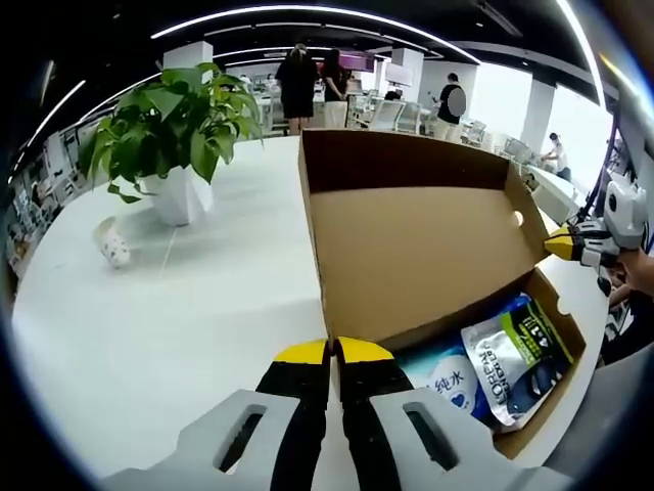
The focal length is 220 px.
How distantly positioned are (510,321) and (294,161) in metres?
0.634

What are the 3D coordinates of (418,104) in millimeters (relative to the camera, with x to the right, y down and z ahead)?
(1283, -2116, 2638)

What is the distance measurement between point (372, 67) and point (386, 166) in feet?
11.764

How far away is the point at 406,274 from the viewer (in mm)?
163

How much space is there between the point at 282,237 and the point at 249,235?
0.059 metres

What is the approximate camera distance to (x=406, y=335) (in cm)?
14.8

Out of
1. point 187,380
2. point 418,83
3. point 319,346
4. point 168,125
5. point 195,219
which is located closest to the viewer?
point 319,346

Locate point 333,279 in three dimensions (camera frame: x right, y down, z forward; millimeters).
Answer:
(-1, 26, 151)

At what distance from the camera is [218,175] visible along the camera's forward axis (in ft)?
1.744

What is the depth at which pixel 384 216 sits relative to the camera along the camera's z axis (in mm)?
180

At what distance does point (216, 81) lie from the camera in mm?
267

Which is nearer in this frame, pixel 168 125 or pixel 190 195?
pixel 168 125

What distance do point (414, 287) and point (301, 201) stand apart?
33.0cm

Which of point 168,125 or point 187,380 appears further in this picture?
point 168,125

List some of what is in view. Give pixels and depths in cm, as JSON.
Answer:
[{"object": "light-blue pack", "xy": [450, 384], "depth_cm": 15.4}, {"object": "table", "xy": [184, 307], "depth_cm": 23.3}, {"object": "plant", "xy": [169, 123], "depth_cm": 20.0}, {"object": "shoe box", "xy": [418, 246], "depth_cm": 17.5}]

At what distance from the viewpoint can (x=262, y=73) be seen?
4451 millimetres

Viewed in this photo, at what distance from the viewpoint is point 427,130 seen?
10.690ft

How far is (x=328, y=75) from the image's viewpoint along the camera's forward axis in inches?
82.64
